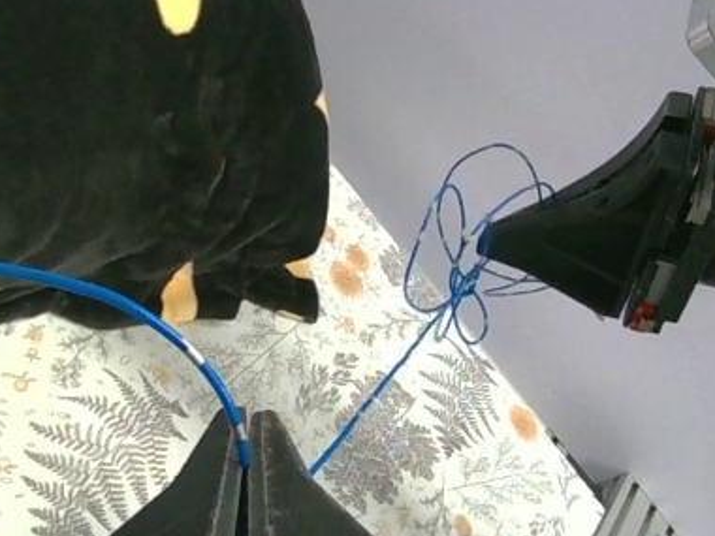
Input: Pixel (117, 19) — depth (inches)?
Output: 17.2 in
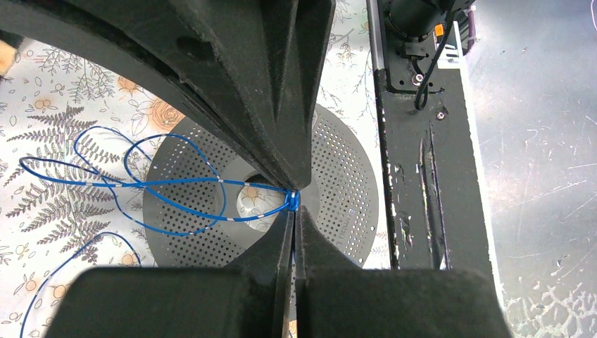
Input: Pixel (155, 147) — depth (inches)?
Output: 12.2 in
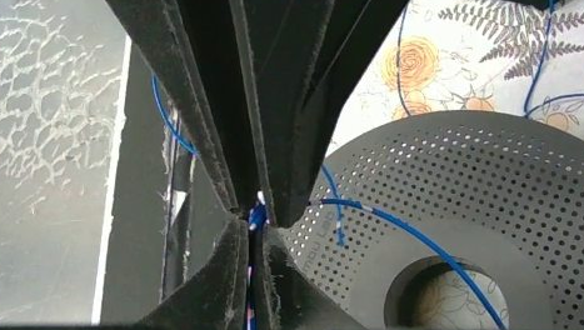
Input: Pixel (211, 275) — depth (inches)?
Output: 4.0 in
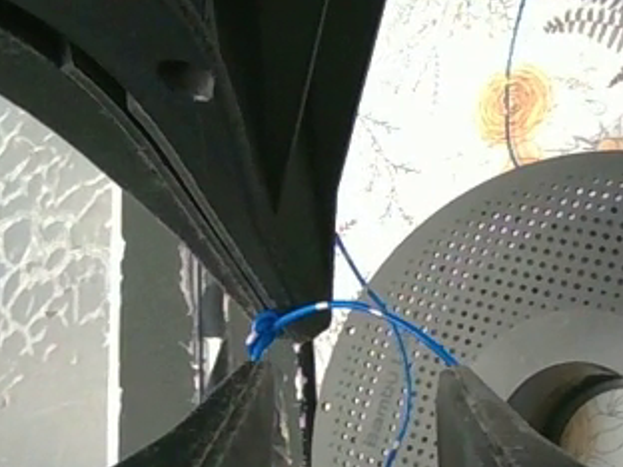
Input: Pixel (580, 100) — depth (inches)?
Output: 14.7 in
